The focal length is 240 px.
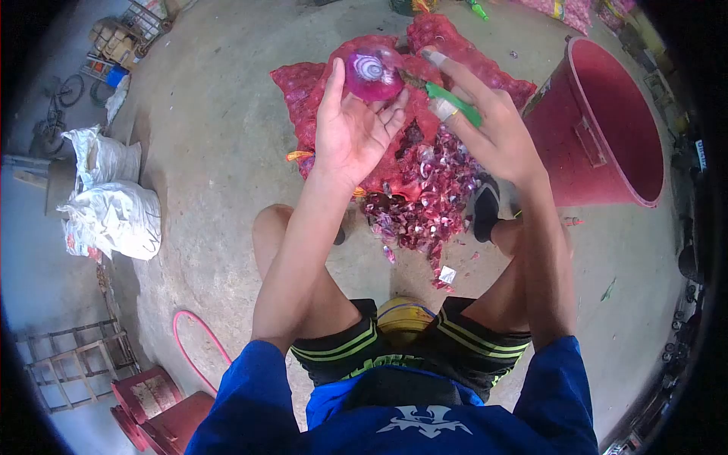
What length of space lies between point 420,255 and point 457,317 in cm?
38.0

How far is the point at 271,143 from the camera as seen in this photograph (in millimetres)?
913

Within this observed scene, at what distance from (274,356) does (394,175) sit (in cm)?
59.1

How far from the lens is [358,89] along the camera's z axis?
0.224m

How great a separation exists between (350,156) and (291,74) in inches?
28.71

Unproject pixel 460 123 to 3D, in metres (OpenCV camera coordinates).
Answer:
(0.104, -0.104, 0.199)

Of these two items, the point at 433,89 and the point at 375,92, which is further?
the point at 375,92

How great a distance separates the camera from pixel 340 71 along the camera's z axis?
0.205 meters

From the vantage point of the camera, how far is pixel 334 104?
0.220m

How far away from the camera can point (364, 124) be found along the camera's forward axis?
0.276 m

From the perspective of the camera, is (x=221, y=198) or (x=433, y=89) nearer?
(x=433, y=89)

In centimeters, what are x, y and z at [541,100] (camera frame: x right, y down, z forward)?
(48.9, -33.6, 39.7)

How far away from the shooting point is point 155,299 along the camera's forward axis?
42.36 inches

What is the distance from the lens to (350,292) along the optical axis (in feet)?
2.804

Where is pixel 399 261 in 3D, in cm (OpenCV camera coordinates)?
(15.4, 11.5, 80.8)

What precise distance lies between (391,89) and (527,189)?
0.610ft

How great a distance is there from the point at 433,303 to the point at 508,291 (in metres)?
0.510

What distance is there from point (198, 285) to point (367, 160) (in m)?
1.158

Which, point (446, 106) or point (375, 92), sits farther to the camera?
point (375, 92)

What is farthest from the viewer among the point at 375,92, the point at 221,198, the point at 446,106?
the point at 221,198

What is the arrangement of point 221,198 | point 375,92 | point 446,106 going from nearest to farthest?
point 446,106 < point 375,92 < point 221,198

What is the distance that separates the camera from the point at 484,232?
717mm

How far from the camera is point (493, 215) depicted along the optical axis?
68.5cm
